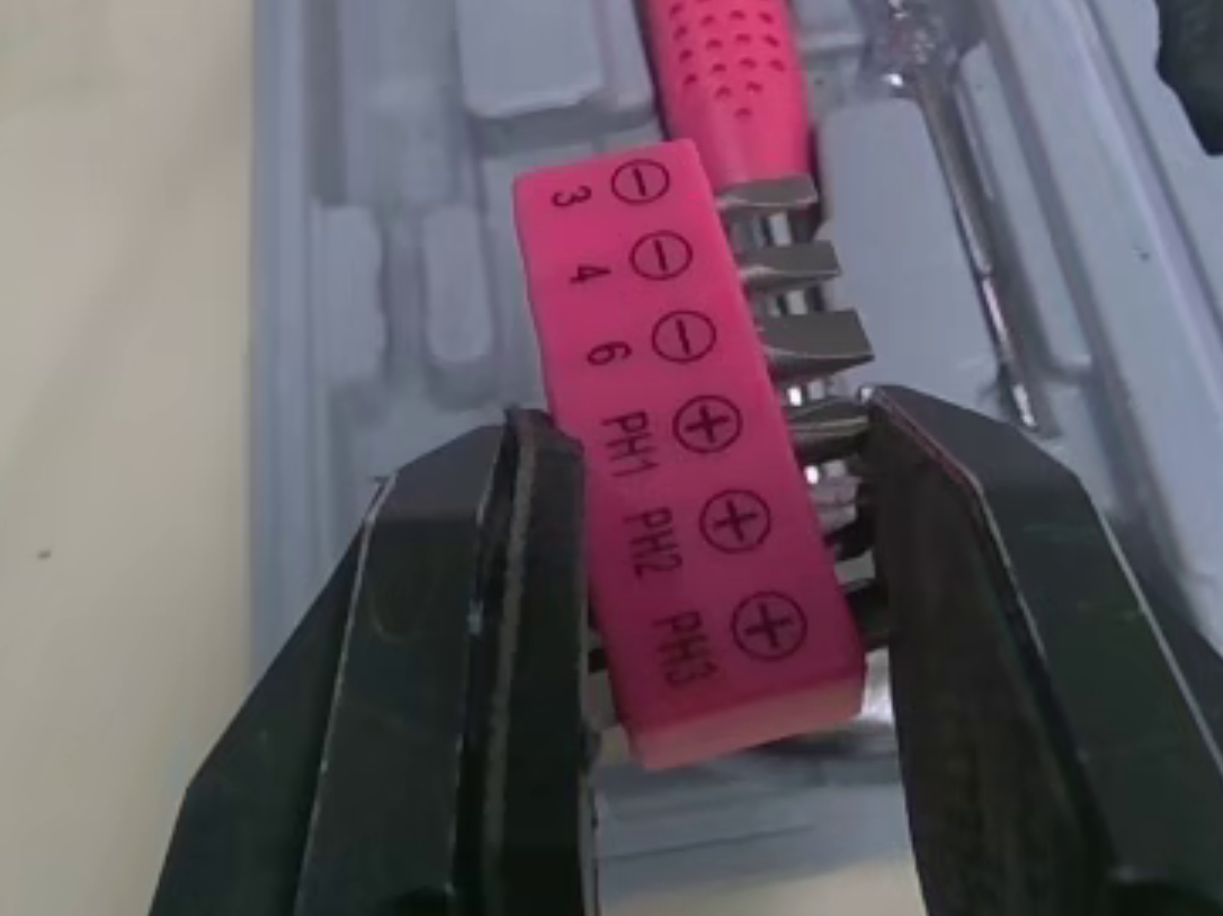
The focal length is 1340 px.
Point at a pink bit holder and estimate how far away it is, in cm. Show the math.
Location: (653, 305)
Edges: (622, 154), (753, 745)
Size in pixels = sqrt((753 - 622)^2 + (745 - 154)^2) = 605 px
Physical size ≈ 4.8 cm
Depth = focal length * physical size / size in pixels = 1340 * 4.8 / 605 = 10.6 cm
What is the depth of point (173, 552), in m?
0.195
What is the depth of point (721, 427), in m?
0.095
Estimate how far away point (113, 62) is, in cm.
24.1
